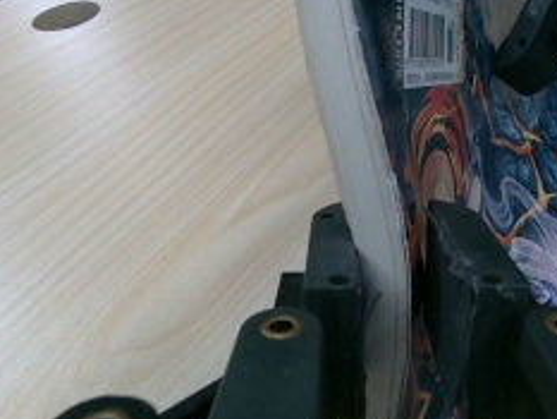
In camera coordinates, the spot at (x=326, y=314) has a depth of 7 centimeters.
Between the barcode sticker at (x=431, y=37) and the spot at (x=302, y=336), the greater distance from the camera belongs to the barcode sticker at (x=431, y=37).
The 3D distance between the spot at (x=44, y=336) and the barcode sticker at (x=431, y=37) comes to 17 centimeters.
